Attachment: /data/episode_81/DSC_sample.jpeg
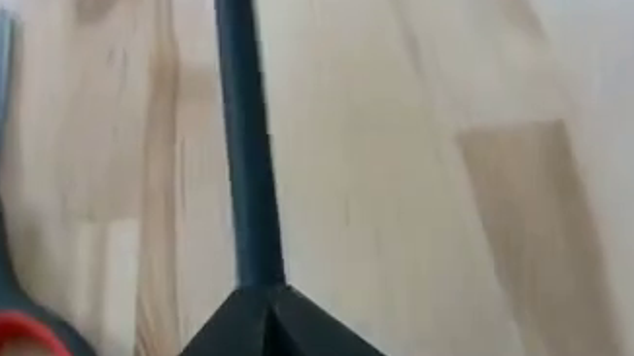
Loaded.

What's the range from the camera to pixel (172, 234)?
Maybe 17.8 cm.
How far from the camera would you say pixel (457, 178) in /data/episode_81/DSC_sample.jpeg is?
It's 18.9 cm away.
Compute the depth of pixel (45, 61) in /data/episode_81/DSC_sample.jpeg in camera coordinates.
The depth is 22.4 cm.
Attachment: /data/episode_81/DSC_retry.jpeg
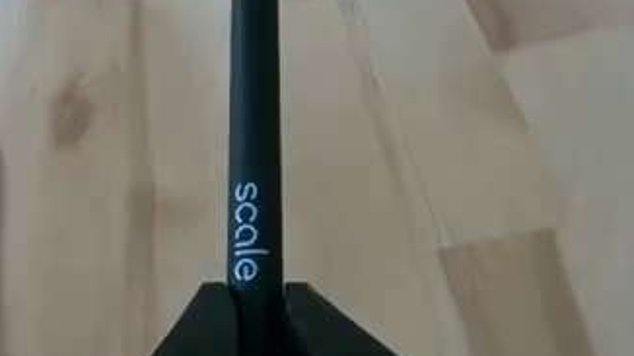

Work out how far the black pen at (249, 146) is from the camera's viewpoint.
Estimated at 10.2 cm.
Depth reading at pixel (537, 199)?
The camera is 19.3 cm from pixel (537, 199).
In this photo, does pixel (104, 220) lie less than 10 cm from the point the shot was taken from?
no
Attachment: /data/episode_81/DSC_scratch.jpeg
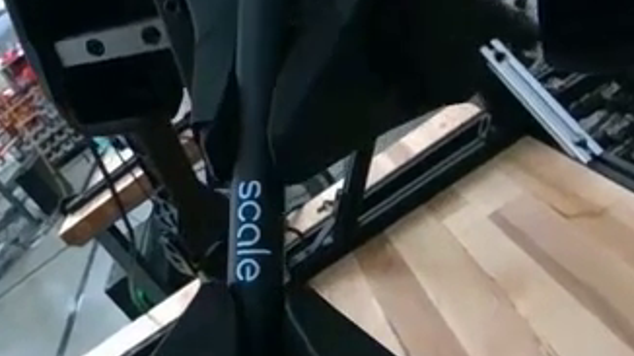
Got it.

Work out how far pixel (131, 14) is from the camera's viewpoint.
Pixel (131, 14) sits about 18.9 cm away.
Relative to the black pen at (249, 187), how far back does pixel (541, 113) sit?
Pixel (541, 113) sits 55.7 cm further back.
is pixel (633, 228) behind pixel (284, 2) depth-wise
yes
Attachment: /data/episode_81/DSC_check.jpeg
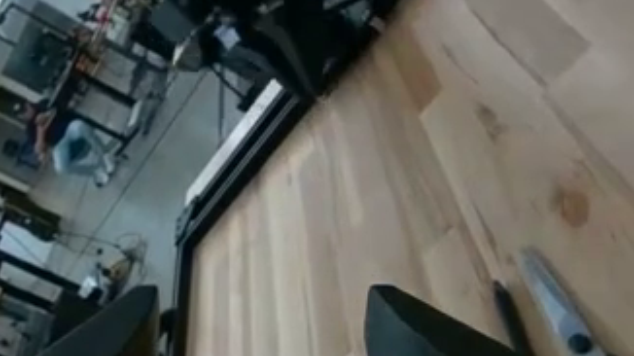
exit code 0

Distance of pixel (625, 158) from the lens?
Pixel (625, 158) sits about 38.9 cm away.
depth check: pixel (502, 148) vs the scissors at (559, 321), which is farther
That would be pixel (502, 148).
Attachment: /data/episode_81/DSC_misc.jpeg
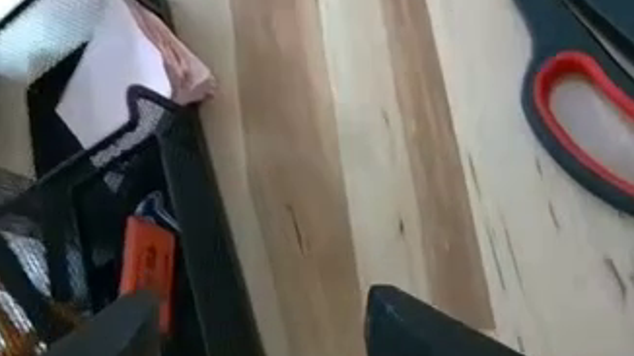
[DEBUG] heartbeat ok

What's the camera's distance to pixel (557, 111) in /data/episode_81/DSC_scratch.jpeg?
65.4 cm or so.
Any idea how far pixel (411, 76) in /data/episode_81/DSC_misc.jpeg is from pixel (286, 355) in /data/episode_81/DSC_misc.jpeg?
About 11.9 cm.
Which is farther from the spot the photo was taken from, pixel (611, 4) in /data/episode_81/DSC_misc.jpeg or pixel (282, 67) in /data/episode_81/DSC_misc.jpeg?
Looks like pixel (282, 67) in /data/episode_81/DSC_misc.jpeg.
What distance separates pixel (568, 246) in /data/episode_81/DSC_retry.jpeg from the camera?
It's about 18.3 cm away.
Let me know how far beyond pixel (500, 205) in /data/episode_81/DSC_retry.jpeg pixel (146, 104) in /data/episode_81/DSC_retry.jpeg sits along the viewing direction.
4.8 cm.
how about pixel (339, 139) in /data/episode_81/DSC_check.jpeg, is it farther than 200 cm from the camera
no
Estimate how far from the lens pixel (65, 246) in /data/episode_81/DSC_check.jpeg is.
I'd estimate 522.9 cm.
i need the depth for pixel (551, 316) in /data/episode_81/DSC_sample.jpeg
Maybe 16.3 cm.
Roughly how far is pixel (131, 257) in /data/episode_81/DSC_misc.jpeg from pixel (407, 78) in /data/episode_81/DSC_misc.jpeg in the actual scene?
I'd say 13.2 cm.
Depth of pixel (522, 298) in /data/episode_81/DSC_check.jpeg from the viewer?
Looks like 39.8 cm.
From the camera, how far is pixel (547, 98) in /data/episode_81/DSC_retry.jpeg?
21.6 cm or so.
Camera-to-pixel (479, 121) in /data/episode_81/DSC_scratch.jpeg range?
About 76.7 cm from the camera.
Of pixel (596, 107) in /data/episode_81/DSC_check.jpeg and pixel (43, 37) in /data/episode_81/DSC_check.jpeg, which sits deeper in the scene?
The farther one is pixel (43, 37) in /data/episode_81/DSC_check.jpeg.
